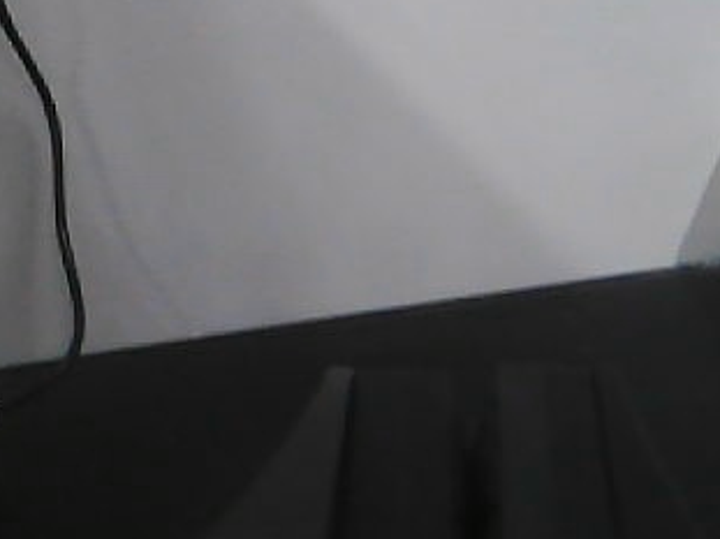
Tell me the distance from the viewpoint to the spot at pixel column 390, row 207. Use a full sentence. From where the picture was taken, the spot at pixel column 390, row 207 is about 33.2 in away.
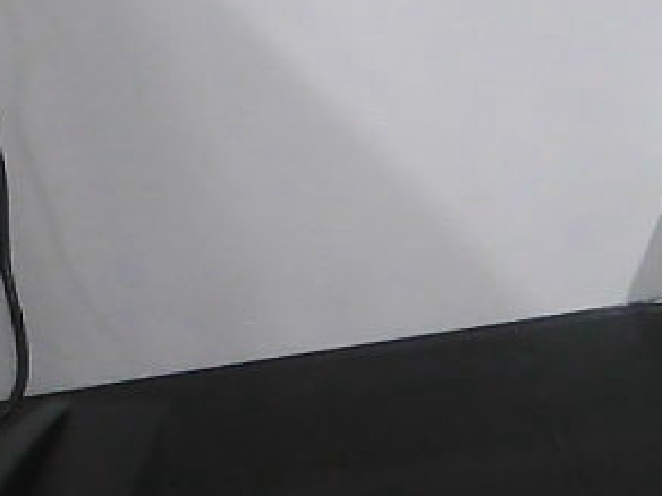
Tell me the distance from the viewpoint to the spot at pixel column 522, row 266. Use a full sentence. From where the picture was taken, the spot at pixel column 522, row 266 is about 32.7 in away.
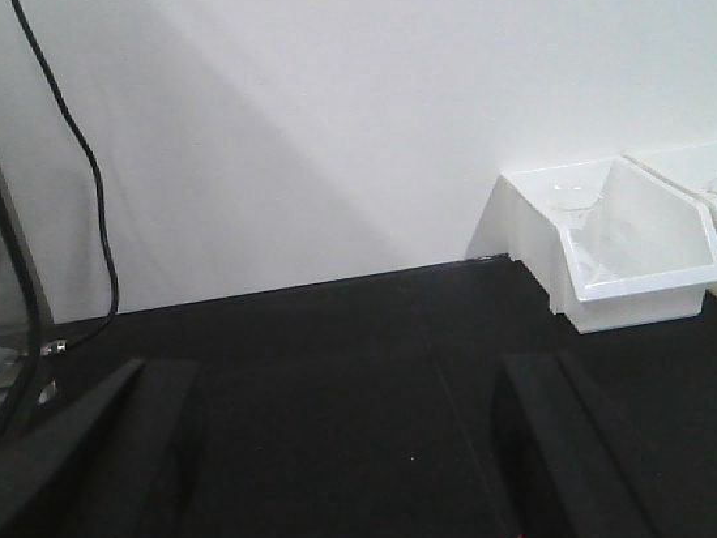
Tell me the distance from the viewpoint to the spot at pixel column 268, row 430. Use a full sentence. From where the picture was taken, the spot at pixel column 268, row 430 is about 23.7 in away.
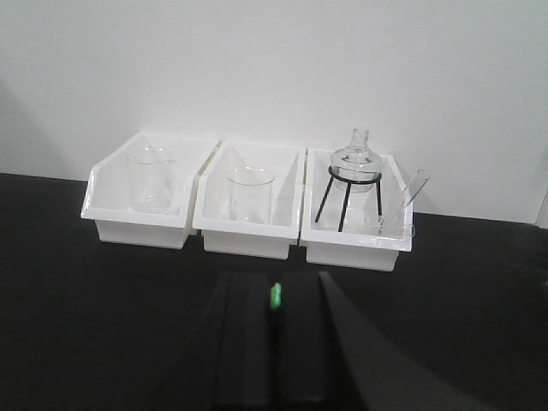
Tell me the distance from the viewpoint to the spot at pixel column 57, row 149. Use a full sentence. From where the picture was taken, the spot at pixel column 57, row 149 is about 32.5 in away.
